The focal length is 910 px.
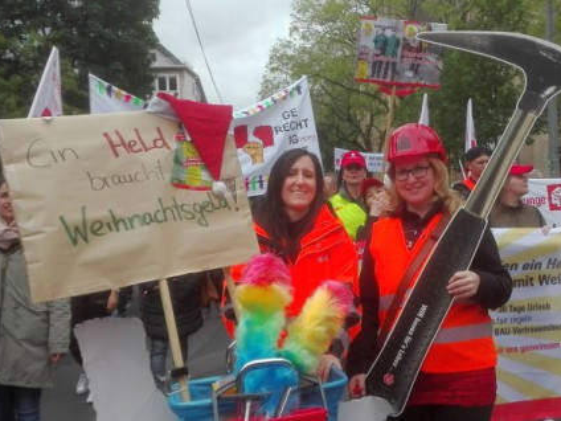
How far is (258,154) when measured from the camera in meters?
10.0

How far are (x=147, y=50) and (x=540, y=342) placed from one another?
34.3 meters

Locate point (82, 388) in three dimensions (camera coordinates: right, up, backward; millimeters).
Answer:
(-1890, -1708, -8948)

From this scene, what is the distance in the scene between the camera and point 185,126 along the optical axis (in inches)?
140

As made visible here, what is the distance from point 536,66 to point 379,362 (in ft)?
4.10

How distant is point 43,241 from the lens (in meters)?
3.29

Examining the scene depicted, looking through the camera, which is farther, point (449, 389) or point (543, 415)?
point (543, 415)

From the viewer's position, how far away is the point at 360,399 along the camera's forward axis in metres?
3.17

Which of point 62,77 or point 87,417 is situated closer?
point 87,417

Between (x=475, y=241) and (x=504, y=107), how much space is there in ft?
80.6

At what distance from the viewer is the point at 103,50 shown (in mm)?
37254

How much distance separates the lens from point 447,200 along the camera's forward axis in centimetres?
348

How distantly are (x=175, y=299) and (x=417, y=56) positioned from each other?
474 cm

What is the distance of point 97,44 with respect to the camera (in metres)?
37.1

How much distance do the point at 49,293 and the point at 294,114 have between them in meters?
7.09

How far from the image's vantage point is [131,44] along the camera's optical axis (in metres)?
37.2

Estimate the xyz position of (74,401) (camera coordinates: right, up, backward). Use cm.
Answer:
(-191, -178, -868)

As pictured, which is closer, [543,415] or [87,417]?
[543,415]

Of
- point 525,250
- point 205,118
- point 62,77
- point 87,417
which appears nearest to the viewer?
point 205,118

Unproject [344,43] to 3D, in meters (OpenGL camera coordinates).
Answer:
(2.76, 7.21, -39.16)

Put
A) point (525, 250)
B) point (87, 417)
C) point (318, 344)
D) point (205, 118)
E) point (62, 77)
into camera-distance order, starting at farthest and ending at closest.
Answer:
point (62, 77) > point (87, 417) > point (525, 250) > point (205, 118) > point (318, 344)

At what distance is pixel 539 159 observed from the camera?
4605cm

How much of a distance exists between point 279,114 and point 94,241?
692 centimetres
